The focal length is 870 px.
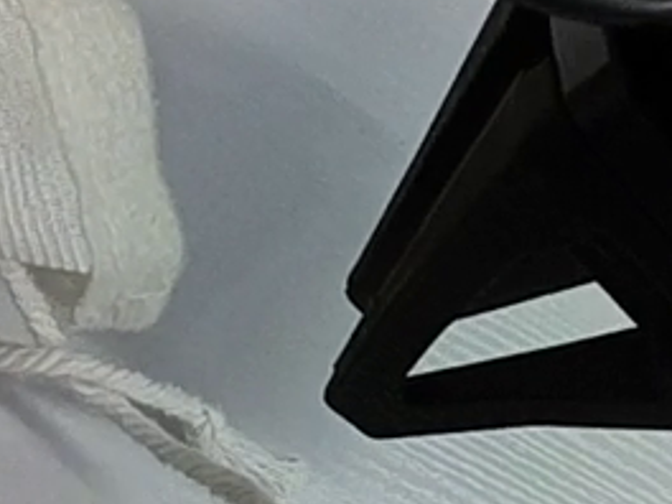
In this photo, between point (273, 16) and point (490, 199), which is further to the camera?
point (273, 16)

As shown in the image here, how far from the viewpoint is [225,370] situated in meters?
0.226

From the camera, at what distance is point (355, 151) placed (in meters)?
0.260

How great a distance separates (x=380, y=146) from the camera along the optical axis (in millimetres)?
263

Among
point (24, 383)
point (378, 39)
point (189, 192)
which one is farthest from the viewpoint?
point (378, 39)

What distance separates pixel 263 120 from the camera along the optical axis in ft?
0.834

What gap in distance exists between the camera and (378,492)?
22.7 cm

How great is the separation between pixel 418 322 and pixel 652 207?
1.76 inches

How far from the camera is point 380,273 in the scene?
7.32 inches

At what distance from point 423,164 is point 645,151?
0.077 meters

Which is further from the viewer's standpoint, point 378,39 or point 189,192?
point 378,39

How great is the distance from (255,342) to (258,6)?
108 mm

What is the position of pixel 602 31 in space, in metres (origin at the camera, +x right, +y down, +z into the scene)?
(0.034, -0.028, 0.105)

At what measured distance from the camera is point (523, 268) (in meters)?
0.115

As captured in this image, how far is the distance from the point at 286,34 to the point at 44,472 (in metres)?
0.149

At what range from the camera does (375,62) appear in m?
0.274

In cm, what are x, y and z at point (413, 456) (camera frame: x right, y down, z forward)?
(2.1, 5.6, 23.3)
